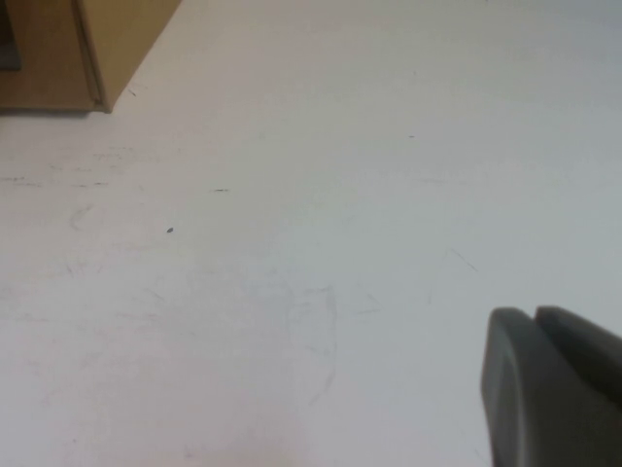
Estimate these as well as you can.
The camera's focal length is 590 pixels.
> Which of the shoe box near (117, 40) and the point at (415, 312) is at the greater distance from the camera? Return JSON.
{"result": "shoe box near (117, 40)"}
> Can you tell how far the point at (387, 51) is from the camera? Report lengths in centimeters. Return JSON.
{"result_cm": 52.7}
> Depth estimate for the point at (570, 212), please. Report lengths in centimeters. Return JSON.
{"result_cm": 35.3}
